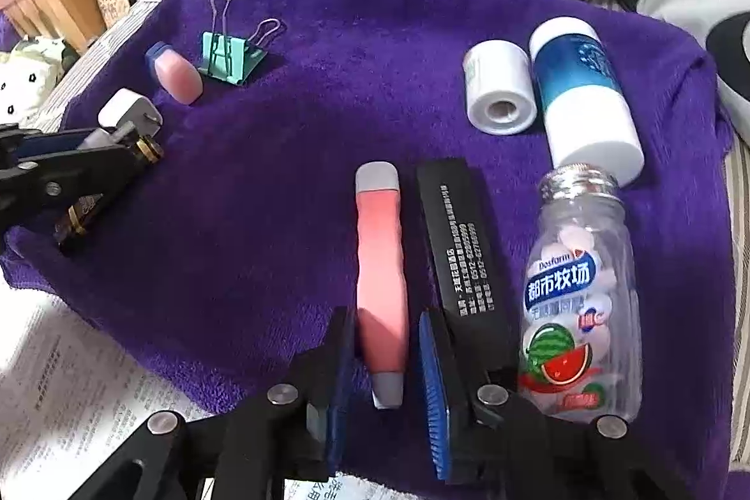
After a vertical flip (top swapped with bottom), which half of the image would the candy bottle located at [577, 297] be in, right or left?
Right
From the point of view of a person staring straight into this camera, is the candy bottle located at [577, 297] toward their left or right?
Left
